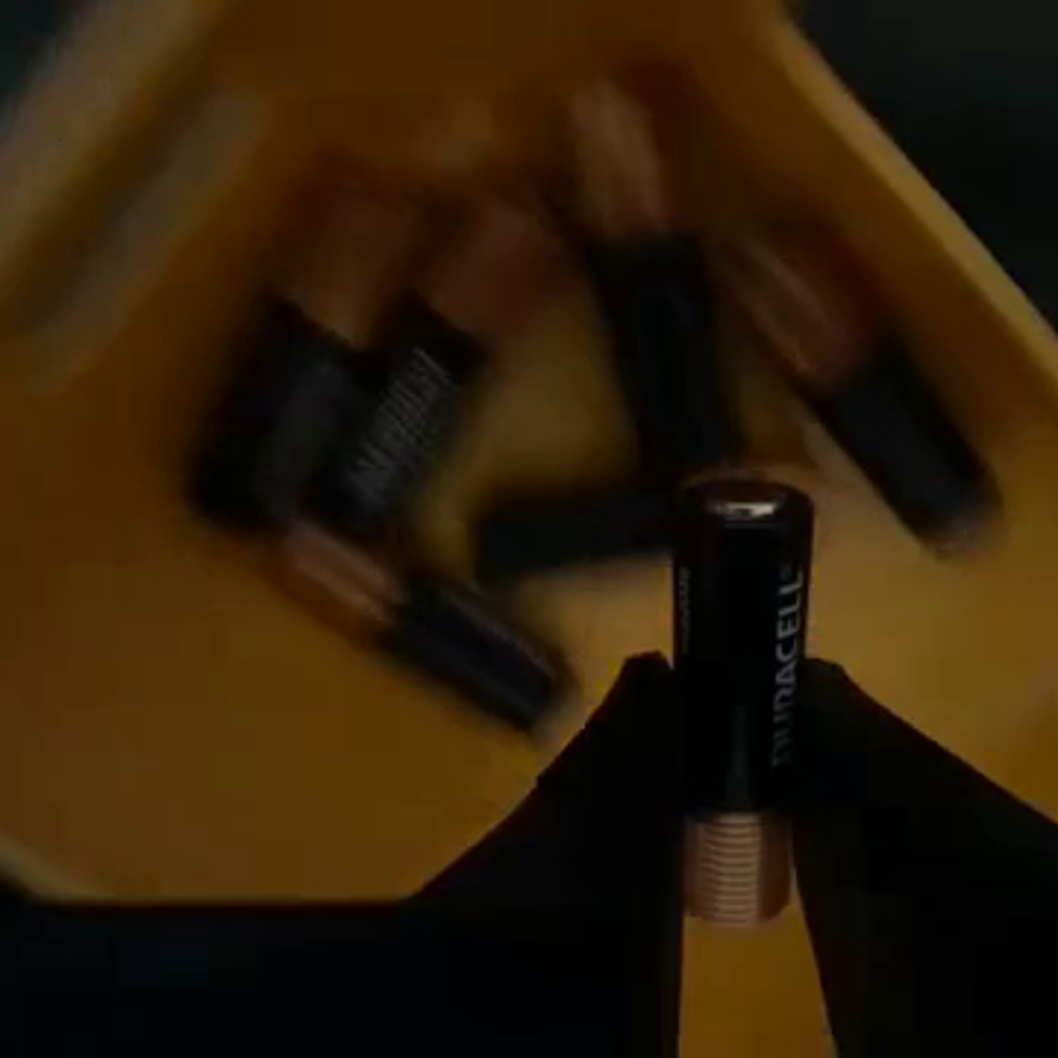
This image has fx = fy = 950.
Question: To pick up the copper-capped battery at (745, 515), how wide is it across (centimeters)? Say it as you would aloud.
Answer: one centimetre

Question: I'd like the distance from the camera to the copper-capped battery at (745, 515). I need it in centimeters. Say it as you would aloud.
Answer: eight centimetres

